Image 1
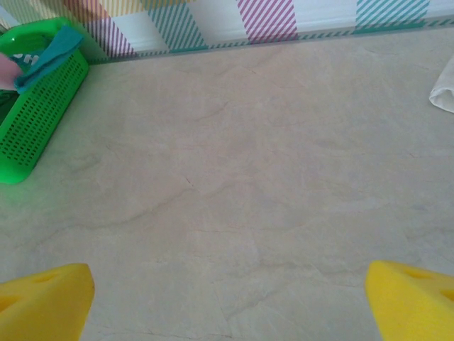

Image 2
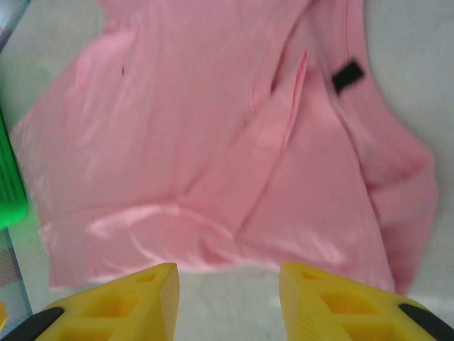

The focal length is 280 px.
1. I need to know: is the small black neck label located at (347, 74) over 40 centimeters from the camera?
Nope.
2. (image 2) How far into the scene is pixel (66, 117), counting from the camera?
42.9 centimeters.
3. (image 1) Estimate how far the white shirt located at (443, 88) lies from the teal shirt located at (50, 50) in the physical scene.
61.3 centimeters.
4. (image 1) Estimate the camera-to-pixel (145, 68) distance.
55.6 centimeters.
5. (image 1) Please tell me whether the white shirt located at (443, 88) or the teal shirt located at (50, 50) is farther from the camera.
The teal shirt.
